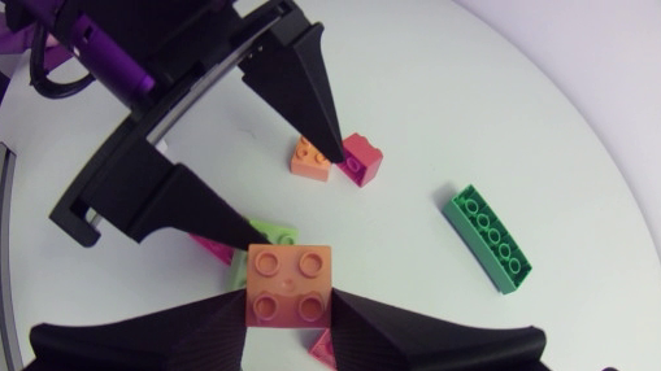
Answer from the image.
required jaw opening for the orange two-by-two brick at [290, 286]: 3 centimetres
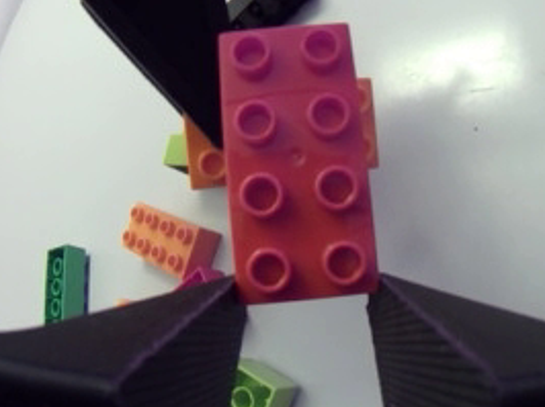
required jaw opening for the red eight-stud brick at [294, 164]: 3 centimetres
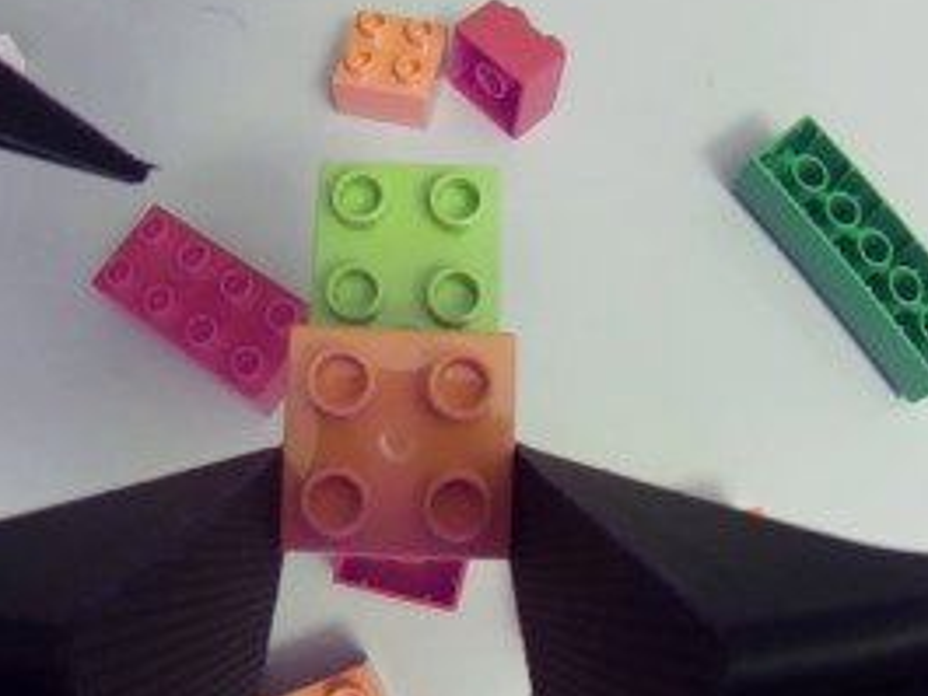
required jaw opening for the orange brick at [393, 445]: 3 centimetres
